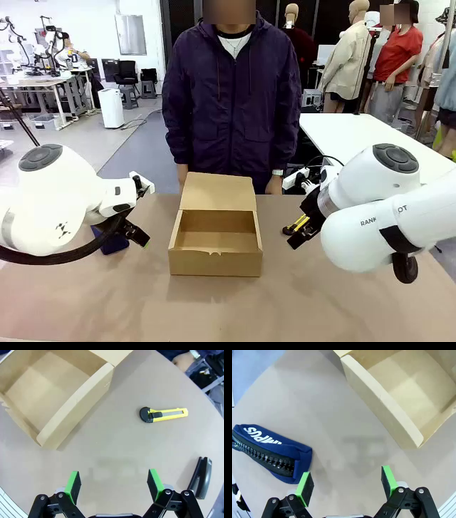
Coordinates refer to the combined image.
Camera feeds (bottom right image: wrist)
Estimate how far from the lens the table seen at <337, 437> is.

Approx. 10 inches.

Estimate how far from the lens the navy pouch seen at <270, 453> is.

Approx. 7 inches.

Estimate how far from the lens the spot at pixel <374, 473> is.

Approx. 9 inches.

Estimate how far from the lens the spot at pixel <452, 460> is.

Approx. 8 inches.

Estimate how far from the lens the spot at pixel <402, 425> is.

Approx. 6 inches.

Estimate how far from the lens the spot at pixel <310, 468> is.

Approx. 10 inches.

